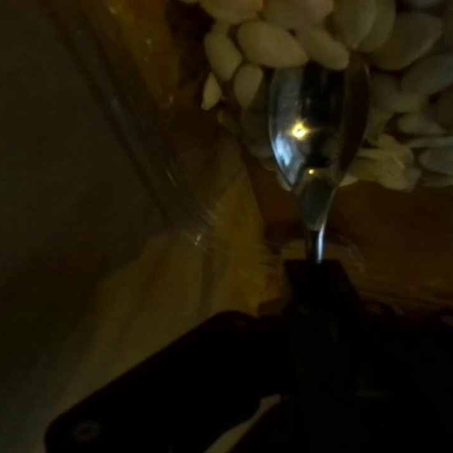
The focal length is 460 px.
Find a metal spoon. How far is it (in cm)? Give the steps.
Pixel: (313, 145)
Opposite edges: (318, 63), (318, 258)
Size in pixels = 258 − 63 = 195 px
Physical size ≈ 6.5 cm
Distance from the camera = focal length × physical size ÷ size in pixels = 460 × 6.5 ÷ 195 = 15.3 cm
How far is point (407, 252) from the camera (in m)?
0.260
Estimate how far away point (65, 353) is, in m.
0.155
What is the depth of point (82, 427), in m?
0.085
